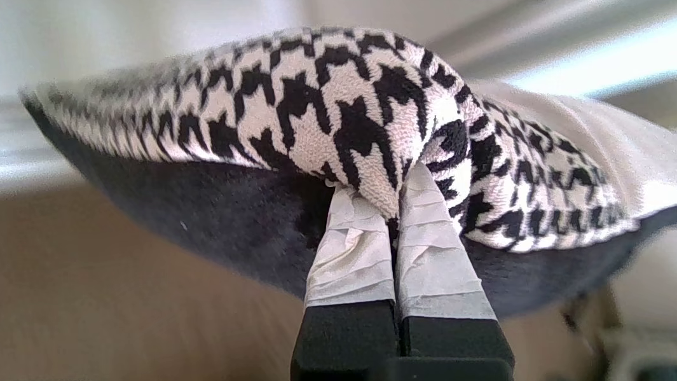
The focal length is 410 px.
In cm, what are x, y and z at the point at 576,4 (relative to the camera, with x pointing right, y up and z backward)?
(30.2, 23.5, -50.9)

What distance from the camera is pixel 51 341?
56.6cm

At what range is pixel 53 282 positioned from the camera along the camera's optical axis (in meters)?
0.580

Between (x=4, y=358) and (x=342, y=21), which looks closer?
(x=4, y=358)

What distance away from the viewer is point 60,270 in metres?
0.588

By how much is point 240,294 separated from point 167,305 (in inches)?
5.34

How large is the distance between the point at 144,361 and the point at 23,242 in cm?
24.5

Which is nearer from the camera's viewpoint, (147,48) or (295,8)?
(147,48)

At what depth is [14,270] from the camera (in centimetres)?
55.3

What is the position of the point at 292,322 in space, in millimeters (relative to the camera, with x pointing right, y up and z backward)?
(-92, -265, -840)

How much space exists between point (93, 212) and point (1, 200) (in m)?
0.111

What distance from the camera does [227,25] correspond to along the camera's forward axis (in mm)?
629

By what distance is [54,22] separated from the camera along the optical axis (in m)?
0.483

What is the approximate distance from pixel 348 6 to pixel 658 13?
0.501 metres

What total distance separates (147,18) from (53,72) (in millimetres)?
148

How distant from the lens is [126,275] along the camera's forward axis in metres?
0.648

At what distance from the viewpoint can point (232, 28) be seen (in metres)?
0.632

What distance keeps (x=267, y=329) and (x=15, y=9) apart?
62.3 cm

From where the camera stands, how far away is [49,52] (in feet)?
1.550

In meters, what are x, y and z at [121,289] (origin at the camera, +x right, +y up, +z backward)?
(-0.333, -0.152, -0.639)

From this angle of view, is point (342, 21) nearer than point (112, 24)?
No
